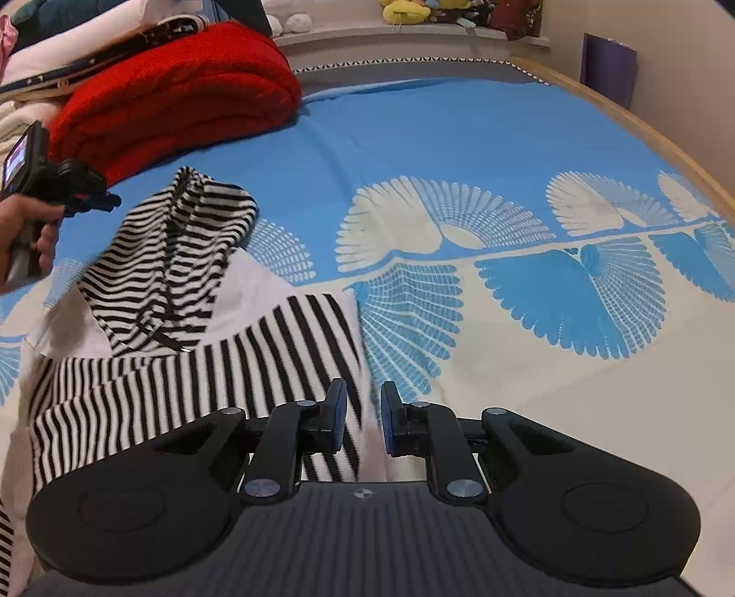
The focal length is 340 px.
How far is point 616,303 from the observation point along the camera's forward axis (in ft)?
0.987

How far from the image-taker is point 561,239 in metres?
0.365

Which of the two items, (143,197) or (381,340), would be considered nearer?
(381,340)

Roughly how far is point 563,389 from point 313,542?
0.901 feet

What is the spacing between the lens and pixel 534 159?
0.489 meters

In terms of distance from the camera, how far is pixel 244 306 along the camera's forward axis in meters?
0.322

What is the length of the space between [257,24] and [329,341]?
784 millimetres

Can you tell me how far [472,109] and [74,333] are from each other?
31.89 inches

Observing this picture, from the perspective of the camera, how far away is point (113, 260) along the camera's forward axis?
1.261 ft

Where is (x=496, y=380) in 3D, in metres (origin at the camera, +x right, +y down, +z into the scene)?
(0.108, 0.059, 0.265)

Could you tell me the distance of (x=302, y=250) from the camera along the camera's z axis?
38.2 cm

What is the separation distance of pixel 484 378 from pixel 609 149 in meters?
0.626

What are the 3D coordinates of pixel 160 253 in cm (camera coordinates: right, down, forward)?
(-25.8, -6.9, 37.3)

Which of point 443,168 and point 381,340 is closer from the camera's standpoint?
point 381,340

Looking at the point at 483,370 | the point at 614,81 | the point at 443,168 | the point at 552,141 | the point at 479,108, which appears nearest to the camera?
the point at 483,370

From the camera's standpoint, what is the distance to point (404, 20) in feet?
2.753

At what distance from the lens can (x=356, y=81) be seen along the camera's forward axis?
0.779 metres

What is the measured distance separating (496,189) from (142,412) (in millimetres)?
495

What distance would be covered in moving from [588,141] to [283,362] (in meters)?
0.711

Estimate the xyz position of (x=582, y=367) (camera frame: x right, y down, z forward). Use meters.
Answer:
(0.195, 0.053, 0.262)

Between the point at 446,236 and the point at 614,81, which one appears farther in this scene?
the point at 614,81

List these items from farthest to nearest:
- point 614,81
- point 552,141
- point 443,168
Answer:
point 614,81 → point 552,141 → point 443,168

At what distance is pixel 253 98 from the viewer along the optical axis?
21.54 inches
